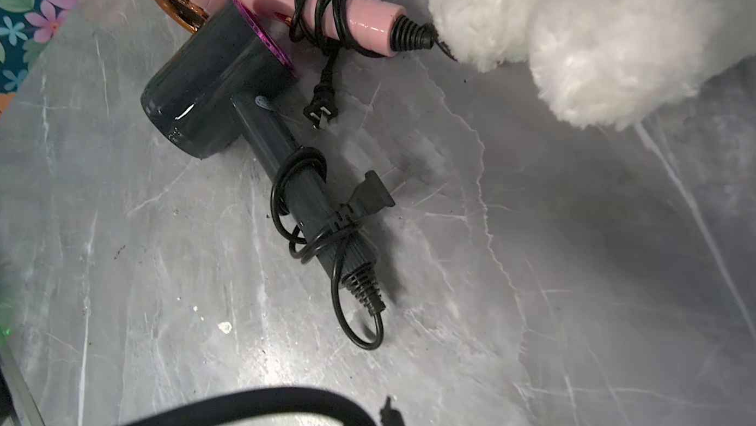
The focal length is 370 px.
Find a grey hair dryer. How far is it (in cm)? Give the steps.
Position in the image: (206, 99)
Endpoints: (182, 46), (375, 257)
Apparent size = √((375 - 182)² + (257 - 46)²) = 286 px
Actual size ≈ 21.6 cm
Depth = focal length × actual size / apparent size = 370 × 21.6 / 286 = 27.9 cm
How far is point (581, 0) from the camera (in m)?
0.131
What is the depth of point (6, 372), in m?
0.383
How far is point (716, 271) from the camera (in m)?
0.204
